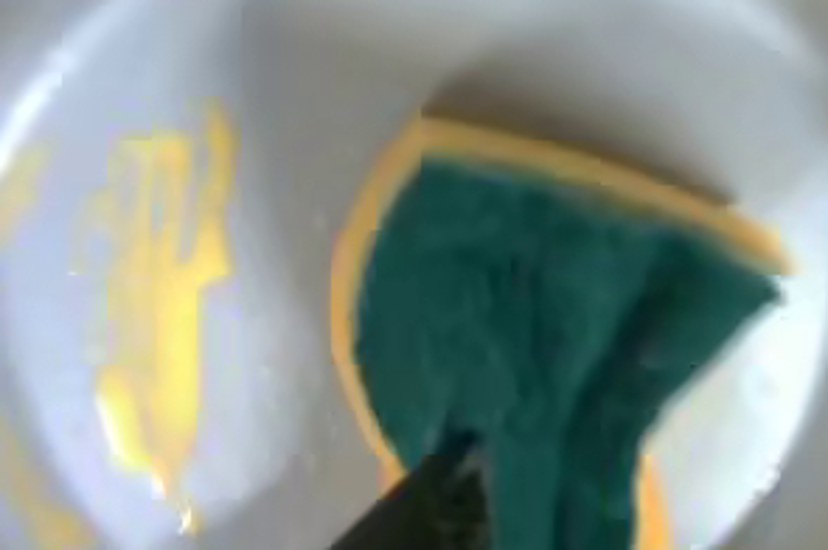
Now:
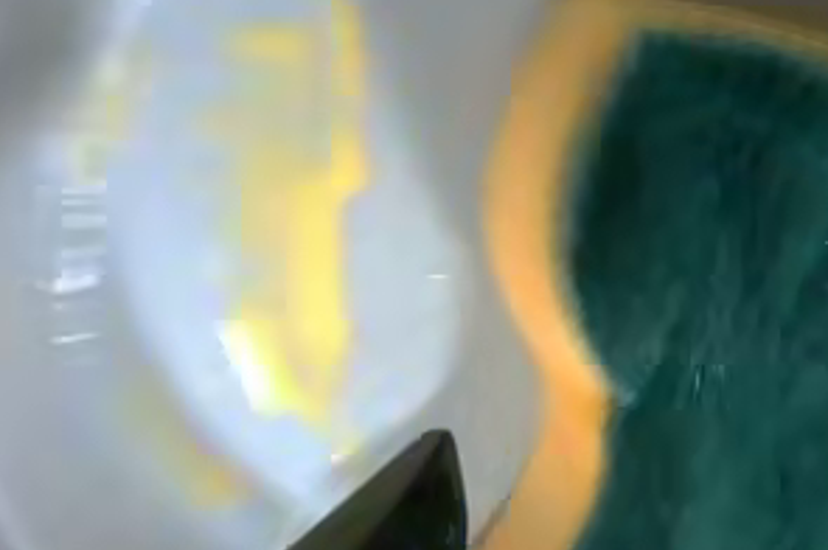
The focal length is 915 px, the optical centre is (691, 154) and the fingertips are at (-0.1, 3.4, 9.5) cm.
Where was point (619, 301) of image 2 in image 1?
[394, 390]
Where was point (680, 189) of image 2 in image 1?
[447, 296]
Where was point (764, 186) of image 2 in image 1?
[538, 303]
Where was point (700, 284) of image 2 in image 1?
[470, 384]
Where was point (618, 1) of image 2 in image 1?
[433, 131]
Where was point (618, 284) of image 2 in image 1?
[392, 375]
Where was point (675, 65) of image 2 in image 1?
[447, 187]
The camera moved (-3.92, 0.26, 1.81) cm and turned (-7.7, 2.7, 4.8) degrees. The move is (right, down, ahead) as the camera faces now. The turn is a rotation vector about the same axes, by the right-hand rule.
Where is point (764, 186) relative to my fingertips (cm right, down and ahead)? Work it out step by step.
In image 1: (538, 303)
Lens distortion: small
Without the rotation = (538, 303) rotated by (7.7, -2.7, -4.8) degrees = (504, 194)
Disparity in x = 504 - 764 = -260 px
Pixels from centre = 504 - 691 = -187 px
Depth = (focal length * move right - pixels from centre * move ahead) / disparity = (915 * (-3.92) - (-187) * 1.81) / (-260) = (-3586.8 - (-338.47)) / (-260) = -3248.33 / (-260) = 12.5 cm
Right of the camera = (x - centre x) * depth / focal length = (764 - 691) * 12.5 / 915 = 1.0 cm
Down from the camera = (y - centre y) * depth / focal length = (186 - 154) * 12.5 / 915 = 0.4 cm
Offset = (right, down, depth) - fingertips = (1.0, 0.4, 12.5) - (-0.1, 3.4, 9.5) = (1.1, -3.0, 3.0) cm
If I closed now, would that point be between the fingertips? no
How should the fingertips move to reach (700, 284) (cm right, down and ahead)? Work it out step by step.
In image 1: (470, 384)
Lens distortion: small
Without the rotation = (470, 384) rotated by (7.7, -2.7, -4.8) degrees = (445, 278)
Disparity in x = 445 - 700 = -255 px
Pixels from centre = 445 - 691 = -246 px
Depth = (focal length * move right - pixels from centre * move ahead) / disparity = (915 * (-3.92) - (-246) * 1.81) / (-255) = (-3586.8 - (-445.26)) / (-255) = -3141.54 / (-255) = 12.3 cm
Right of the camera = (x - centre x) * depth / focal length = (700 - 691) * 12.3 / 915 = 0.1 cm
Down from the camera = (y - centre y) * depth / focal length = (284 - 154) * 12.3 / 915 = 1.7 cm
Offset = (right, down, depth) - fingertips = (0.1, 1.7, 12.3) - (-0.1, 3.4, 9.5) = (0.2, -1.7, 2.8) cm
If I closed now, would that point be between the fingertips? no
